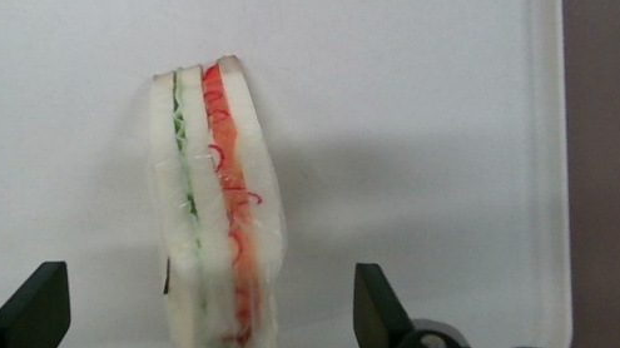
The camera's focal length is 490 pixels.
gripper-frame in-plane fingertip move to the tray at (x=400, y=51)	9.5 cm to the right / 6.9 cm up.
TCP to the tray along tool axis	11.7 cm.
